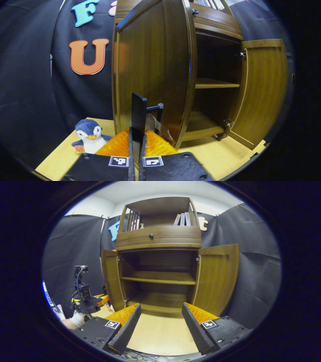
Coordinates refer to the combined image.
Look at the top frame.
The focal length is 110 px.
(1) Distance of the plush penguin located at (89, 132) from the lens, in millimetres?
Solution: About 288 millimetres.
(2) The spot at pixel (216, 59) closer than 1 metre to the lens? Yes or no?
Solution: Yes.
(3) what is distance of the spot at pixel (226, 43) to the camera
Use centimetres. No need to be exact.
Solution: About 39 centimetres.
